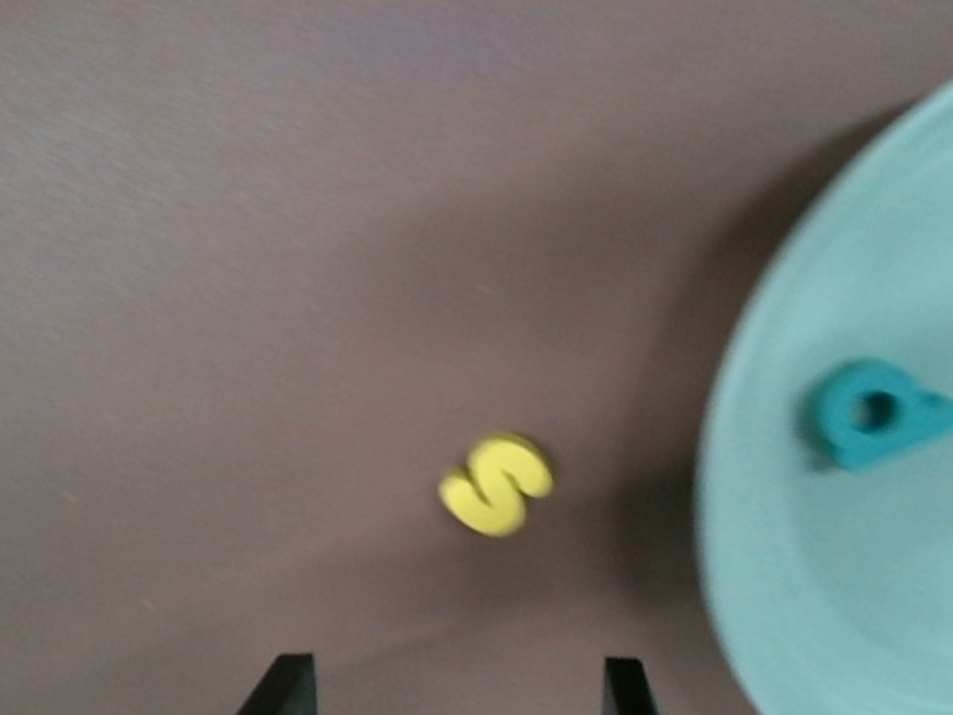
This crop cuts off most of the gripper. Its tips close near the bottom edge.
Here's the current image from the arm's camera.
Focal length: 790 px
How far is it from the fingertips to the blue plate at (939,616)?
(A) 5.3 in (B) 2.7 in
A
